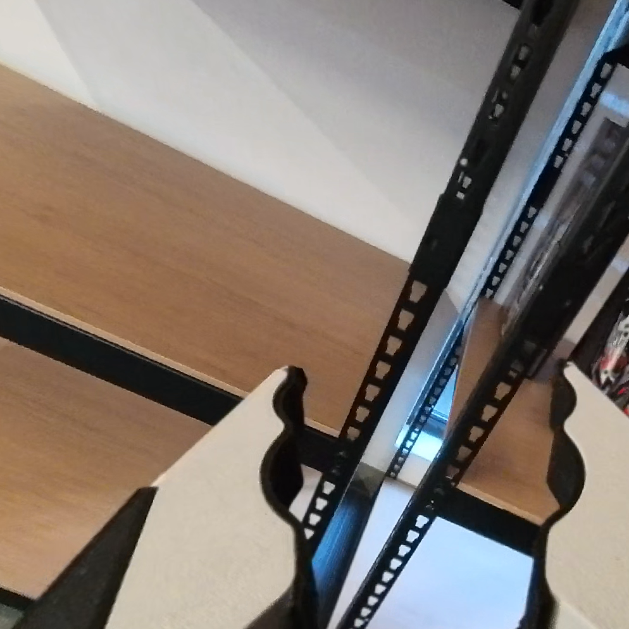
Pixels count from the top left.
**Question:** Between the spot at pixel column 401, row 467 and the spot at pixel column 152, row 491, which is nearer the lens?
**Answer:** The spot at pixel column 152, row 491

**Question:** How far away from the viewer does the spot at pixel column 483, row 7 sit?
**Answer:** Approx. 90.2 cm

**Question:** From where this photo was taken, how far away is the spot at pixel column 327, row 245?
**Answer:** Approx. 101.6 cm

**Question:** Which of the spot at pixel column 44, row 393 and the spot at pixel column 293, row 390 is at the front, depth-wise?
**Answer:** The spot at pixel column 293, row 390

